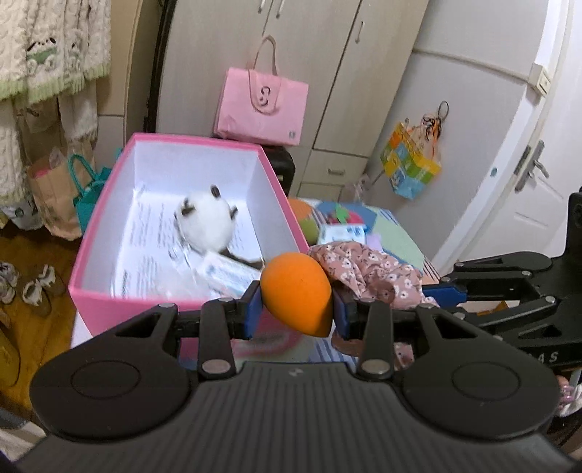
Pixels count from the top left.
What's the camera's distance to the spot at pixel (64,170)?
about 71.7 centimeters
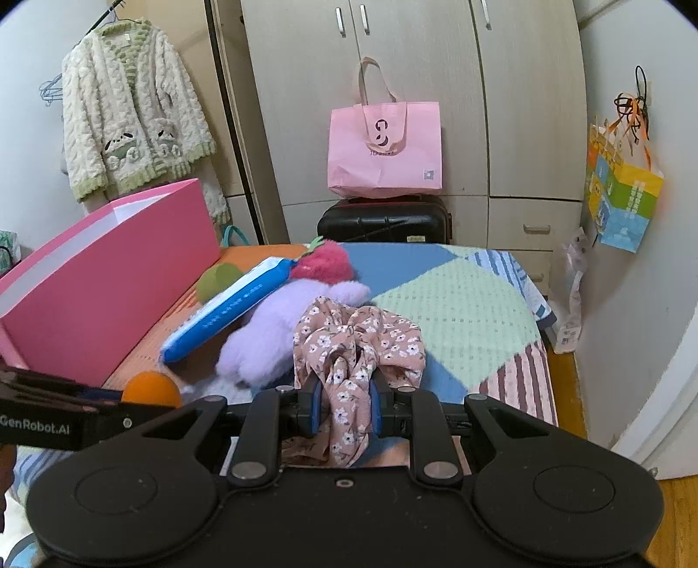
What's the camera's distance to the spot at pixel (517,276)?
about 29.9 centimeters
